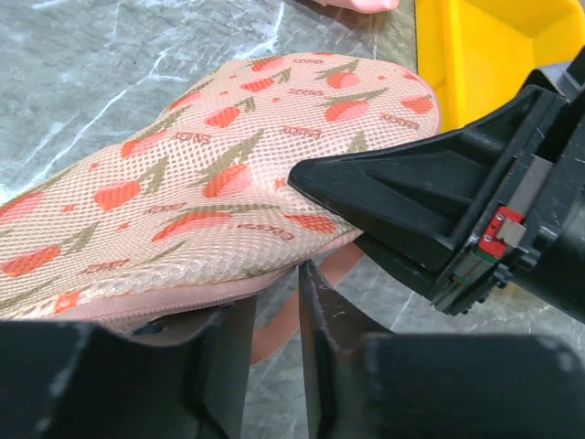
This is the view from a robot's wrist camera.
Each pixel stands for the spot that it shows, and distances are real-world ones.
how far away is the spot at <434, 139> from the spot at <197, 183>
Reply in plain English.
Straight-line distance, the spot at <197, 183> to the spot at <434, 139>: 11.1 centimetres.
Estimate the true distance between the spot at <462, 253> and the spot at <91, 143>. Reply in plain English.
The actual distance between the spot at <462, 253> and the spot at <91, 143> is close to 23.8 centimetres.
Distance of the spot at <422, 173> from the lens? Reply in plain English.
The camera sees the spot at <422, 173> at a depth of 15.7 centimetres.
